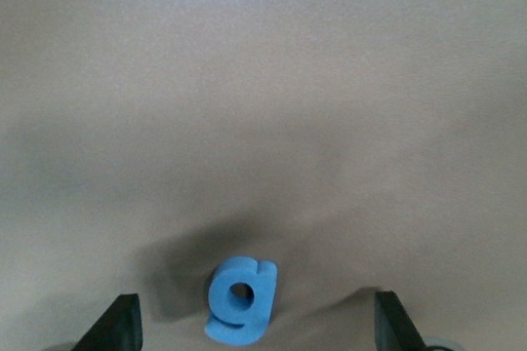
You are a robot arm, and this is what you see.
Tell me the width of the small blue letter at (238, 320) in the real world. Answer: Roughly 2.3 centimetres.
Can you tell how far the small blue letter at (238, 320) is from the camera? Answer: Roughly 14.4 centimetres.
